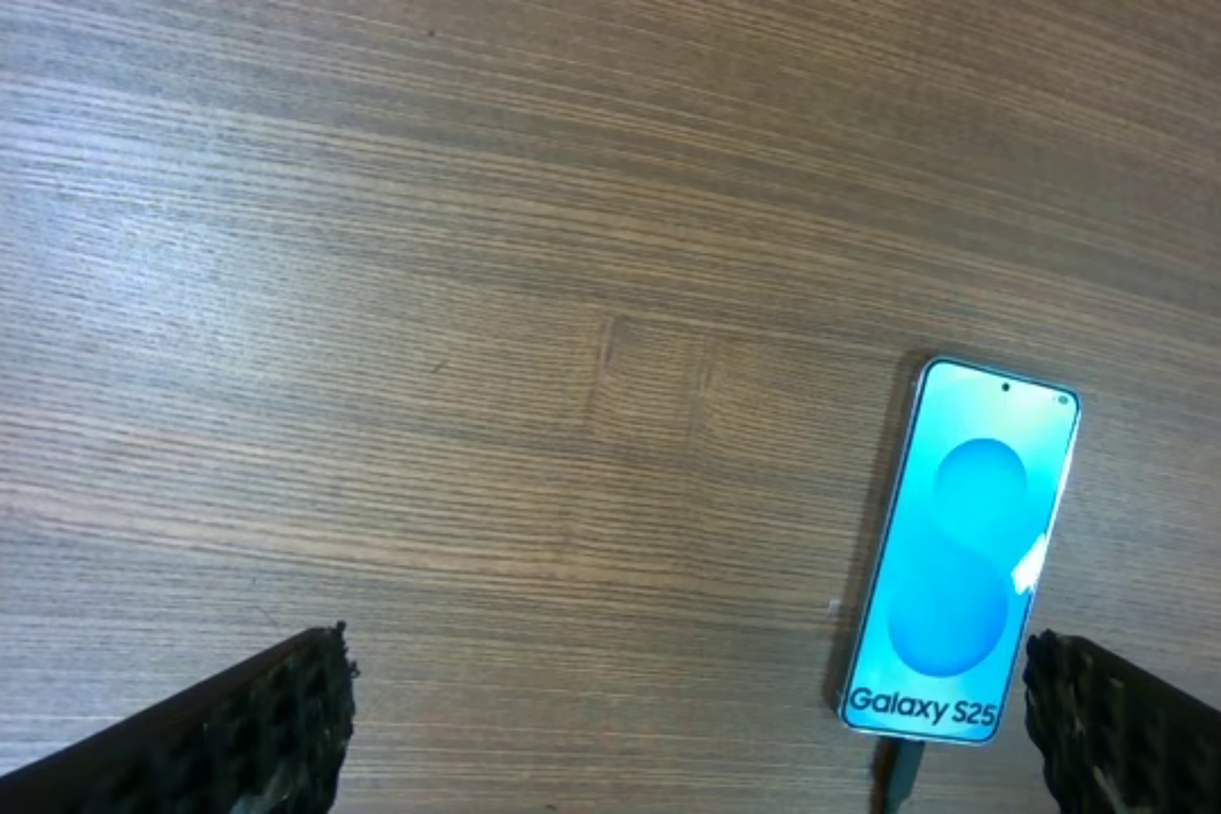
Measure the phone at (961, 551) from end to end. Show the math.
True size: about 14.5 cm
Edge pixels: (916, 739), (1004, 374)
Size in the image = sqrt((1004 - 916)^2 + (739 - 374)^2) = 375 px
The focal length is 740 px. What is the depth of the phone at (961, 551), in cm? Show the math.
Depth = focal length * true size / size in the image = 740 * 14.5 / 375 = 28.6 cm
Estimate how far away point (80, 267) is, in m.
0.22
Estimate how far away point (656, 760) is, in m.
0.27
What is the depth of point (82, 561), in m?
0.22
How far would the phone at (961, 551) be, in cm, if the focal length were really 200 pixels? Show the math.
Depth = focal length * true size / size in the image = 200 * 14.5 / 375 = 7.7 cm
